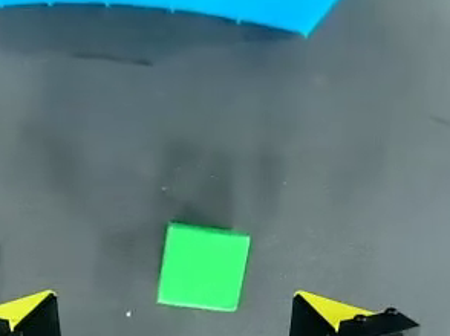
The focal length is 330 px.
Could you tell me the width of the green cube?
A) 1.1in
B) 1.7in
A)
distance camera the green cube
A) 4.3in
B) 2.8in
A)
